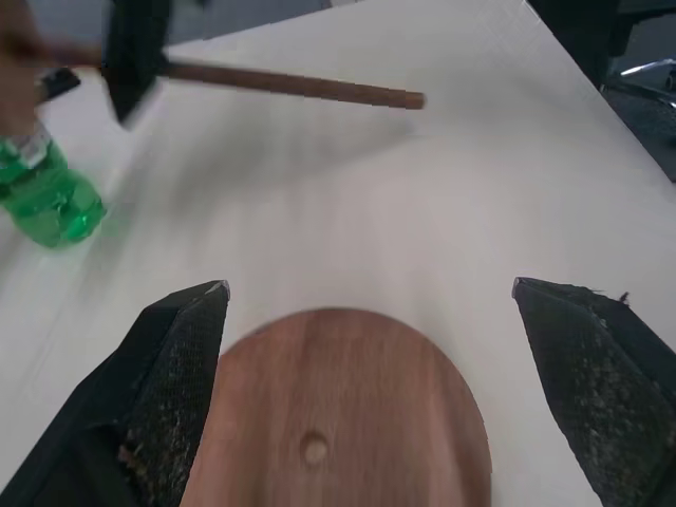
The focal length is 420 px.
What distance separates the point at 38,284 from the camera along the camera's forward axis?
32.1 cm

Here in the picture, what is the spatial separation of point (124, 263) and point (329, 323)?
183 mm

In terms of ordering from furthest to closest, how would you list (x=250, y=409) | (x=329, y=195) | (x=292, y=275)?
(x=329, y=195) → (x=292, y=275) → (x=250, y=409)

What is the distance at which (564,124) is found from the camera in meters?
0.301

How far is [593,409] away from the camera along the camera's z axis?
7.2 centimetres

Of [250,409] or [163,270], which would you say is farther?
[163,270]

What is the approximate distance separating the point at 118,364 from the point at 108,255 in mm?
299

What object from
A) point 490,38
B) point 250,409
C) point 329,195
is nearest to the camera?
point 250,409

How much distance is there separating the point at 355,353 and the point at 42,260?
0.290 m

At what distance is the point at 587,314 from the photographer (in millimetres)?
73

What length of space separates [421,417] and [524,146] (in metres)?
0.210

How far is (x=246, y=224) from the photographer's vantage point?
30.6 centimetres

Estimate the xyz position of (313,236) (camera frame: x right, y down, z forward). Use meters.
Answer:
(-0.017, -0.013, 0.281)

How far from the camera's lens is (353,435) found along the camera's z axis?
0.178 meters

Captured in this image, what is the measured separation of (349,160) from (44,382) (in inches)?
9.97

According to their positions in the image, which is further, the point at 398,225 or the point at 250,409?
the point at 398,225

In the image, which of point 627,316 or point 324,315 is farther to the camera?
point 324,315

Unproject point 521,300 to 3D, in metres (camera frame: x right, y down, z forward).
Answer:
(0.044, 0.011, 0.101)

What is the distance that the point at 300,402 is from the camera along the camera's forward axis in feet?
0.634

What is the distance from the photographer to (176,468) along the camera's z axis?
69mm

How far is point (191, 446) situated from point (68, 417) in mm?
25

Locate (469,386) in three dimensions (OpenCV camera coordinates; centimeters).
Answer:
(6.1, 6.0, 19.3)

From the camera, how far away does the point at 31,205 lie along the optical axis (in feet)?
1.026
